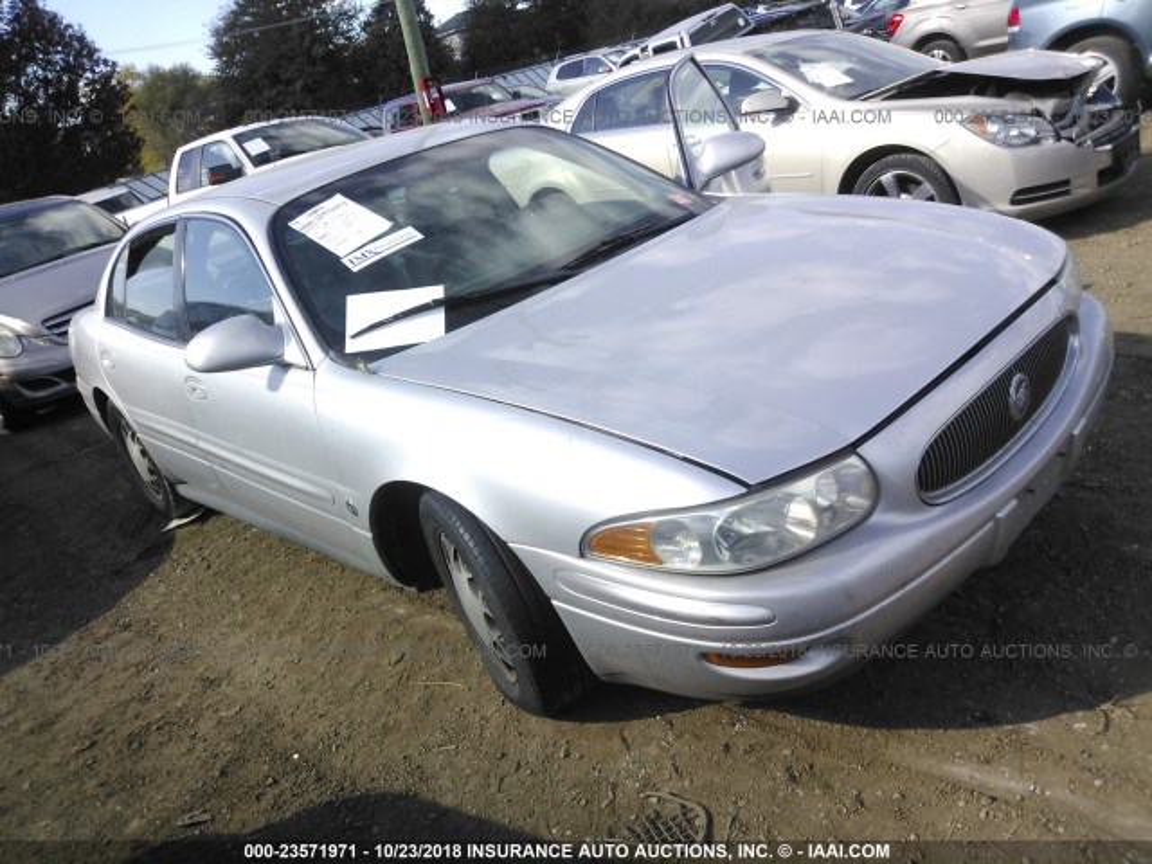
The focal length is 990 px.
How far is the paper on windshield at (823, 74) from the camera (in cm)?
642.2
